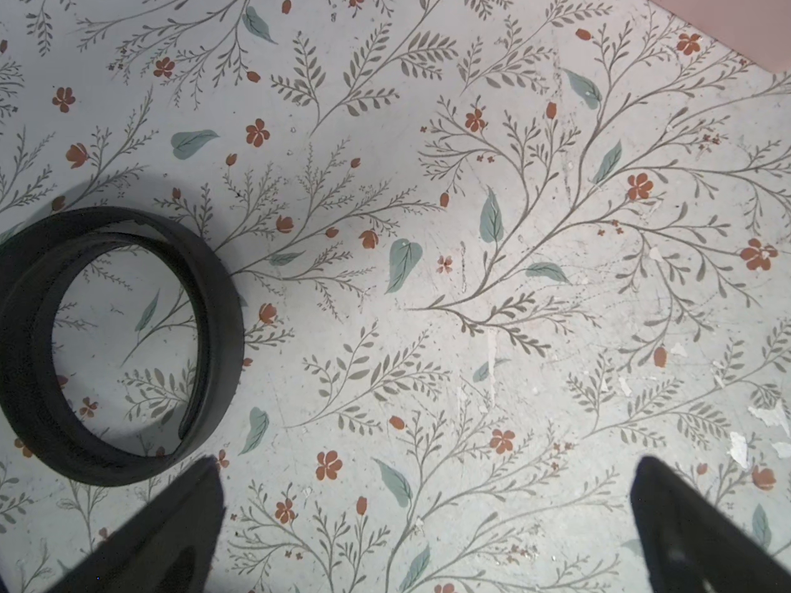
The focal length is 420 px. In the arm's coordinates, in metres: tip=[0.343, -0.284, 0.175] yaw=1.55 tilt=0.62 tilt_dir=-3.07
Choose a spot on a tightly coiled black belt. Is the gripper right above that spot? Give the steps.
Tightly coiled black belt: at (2, 309)
Spot straight below the gripper: (442, 371)
Gap right in the image ≈ -0.252 m
Gap up in the image ≈ 0.037 m
Image right, in the arm's axes = (cos(yaw), sin(yaw)) = (cos(1.55), sin(1.55)) = (0.021, 1.000)
Image up, in the arm's axes = (-sin(yaw), cos(yaw)) = (-1.000, 0.021)
Move = gap right × image right + gap up × image up = -0.252 × (0.021, 1.000) + 0.037 × (-1.000, 0.021) = (-0.042, -0.251) m
Goal = tip + move = (0.343, -0.284) + (-0.042, -0.251) = (0.301, -0.535) m
Length of the move = √((-0.042)² + (-0.251)²) = 0.254 m
Lined up (within 0.02 m)? 0.254 ≥ 0.02, so no
